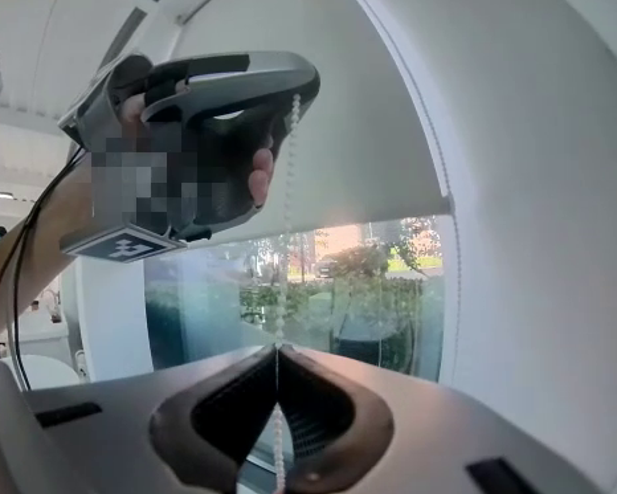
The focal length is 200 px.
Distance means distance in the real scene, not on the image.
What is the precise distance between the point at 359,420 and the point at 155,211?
0.14 m

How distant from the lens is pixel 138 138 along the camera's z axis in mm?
96

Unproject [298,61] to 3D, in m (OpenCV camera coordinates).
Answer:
(-0.003, -0.131, 0.111)

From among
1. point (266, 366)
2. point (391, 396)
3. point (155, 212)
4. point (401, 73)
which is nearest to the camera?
point (391, 396)

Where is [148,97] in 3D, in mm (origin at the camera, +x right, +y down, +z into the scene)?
(-109, -107, 94)

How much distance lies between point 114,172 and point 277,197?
0.713 feet

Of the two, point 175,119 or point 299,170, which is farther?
point 299,170

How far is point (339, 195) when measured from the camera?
25.0 centimetres

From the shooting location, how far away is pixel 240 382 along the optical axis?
0.186 feet

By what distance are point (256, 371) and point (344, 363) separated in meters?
0.03

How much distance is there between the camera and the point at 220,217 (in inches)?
5.28

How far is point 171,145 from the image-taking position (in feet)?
0.35

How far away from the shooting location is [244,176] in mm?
135

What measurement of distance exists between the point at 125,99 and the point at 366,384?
223mm

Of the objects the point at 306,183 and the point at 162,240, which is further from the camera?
the point at 306,183

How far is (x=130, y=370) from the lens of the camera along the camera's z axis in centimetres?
46.6

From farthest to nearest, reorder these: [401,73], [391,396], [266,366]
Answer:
1. [401,73]
2. [266,366]
3. [391,396]

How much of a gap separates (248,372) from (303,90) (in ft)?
0.54

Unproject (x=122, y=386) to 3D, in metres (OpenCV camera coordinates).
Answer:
(-0.052, 0.041, 0.036)

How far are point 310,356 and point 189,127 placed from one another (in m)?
0.16

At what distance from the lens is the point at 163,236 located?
0.382 ft

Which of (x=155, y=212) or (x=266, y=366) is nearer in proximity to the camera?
(x=266, y=366)

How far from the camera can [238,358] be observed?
69 mm
